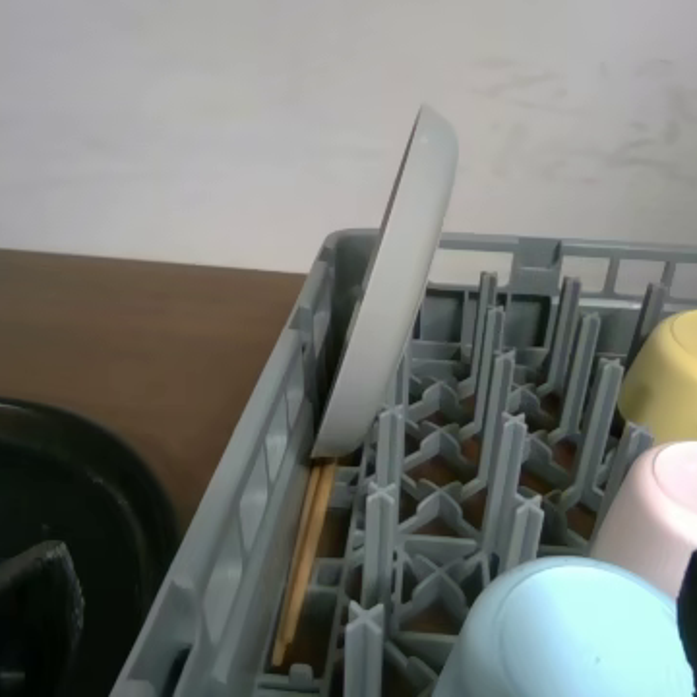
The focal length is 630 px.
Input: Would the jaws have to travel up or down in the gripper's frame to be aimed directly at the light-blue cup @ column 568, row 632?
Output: It's down in the gripper's frame.
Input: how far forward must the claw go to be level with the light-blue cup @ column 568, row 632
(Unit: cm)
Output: 2.9 cm.
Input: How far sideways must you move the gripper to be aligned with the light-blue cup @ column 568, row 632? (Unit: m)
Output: Just about 0.043 m right.
